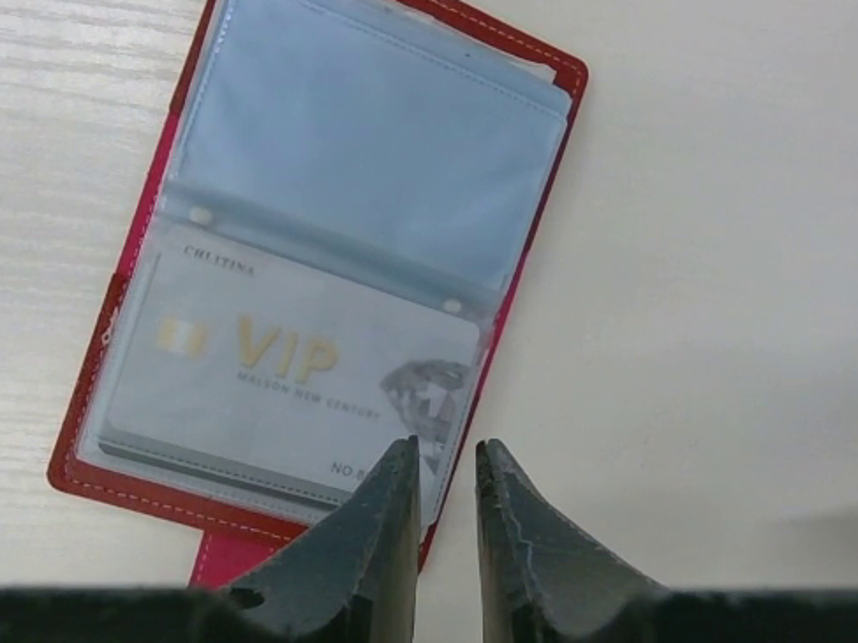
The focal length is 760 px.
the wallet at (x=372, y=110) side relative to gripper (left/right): left
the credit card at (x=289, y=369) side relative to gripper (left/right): left
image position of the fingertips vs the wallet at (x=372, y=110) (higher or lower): lower
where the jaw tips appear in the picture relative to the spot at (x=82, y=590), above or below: above
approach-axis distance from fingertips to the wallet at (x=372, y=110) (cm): 10
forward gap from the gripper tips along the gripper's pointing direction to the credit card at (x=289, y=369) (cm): 4
